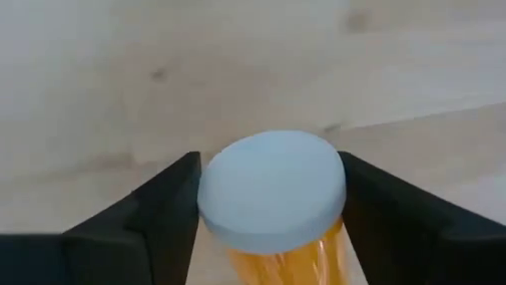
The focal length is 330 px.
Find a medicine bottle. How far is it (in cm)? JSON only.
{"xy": [275, 204], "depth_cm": 8.5}
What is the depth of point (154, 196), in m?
0.074
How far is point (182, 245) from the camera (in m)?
0.082
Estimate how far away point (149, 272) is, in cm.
6.2
